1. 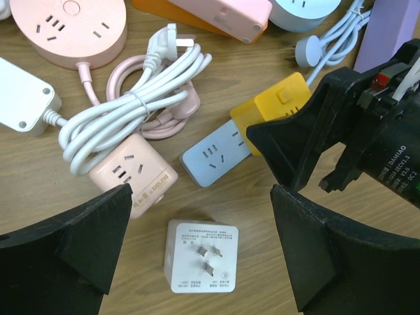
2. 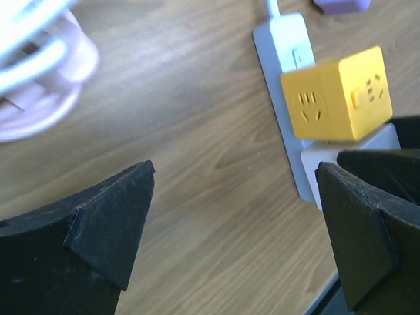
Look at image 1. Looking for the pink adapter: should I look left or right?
left
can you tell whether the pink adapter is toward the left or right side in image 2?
left
